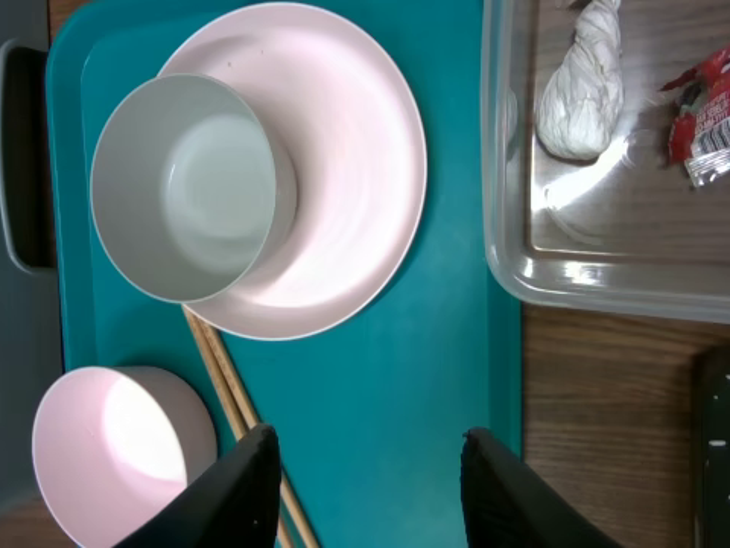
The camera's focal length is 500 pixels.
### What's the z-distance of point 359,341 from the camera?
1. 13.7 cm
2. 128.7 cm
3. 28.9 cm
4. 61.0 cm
3

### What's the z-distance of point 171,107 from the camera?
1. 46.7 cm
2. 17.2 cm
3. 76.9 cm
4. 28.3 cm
4

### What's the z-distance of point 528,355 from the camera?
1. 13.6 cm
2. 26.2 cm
2

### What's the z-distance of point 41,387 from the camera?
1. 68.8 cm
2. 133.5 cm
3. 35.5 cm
3

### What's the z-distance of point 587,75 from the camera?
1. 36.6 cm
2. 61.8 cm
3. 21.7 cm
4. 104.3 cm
3

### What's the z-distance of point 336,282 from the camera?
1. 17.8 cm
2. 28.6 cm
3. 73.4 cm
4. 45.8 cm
2

